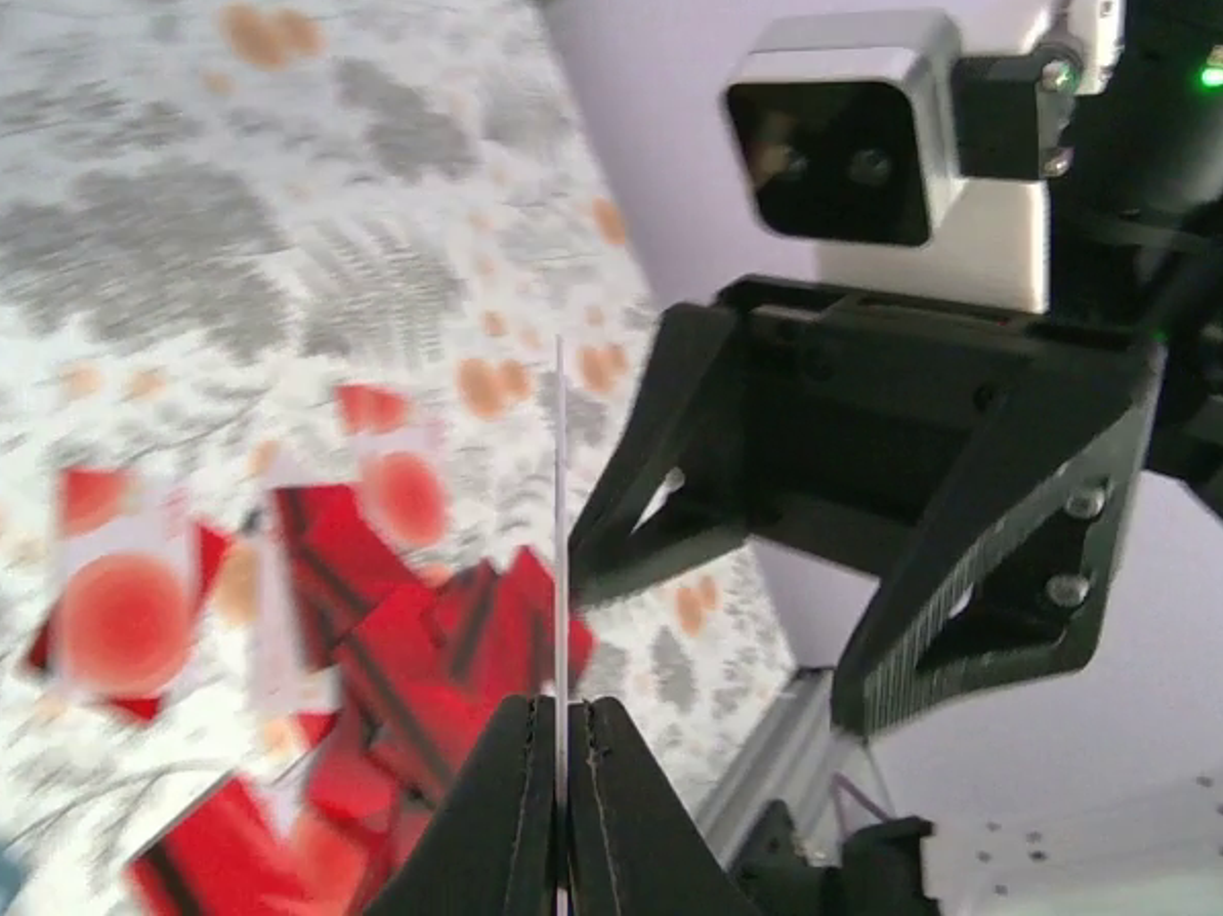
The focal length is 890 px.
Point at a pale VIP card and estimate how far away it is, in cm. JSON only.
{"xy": [130, 542], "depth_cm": 34.5}
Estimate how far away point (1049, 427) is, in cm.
15.9
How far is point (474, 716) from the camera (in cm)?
44.7
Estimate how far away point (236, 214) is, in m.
0.445
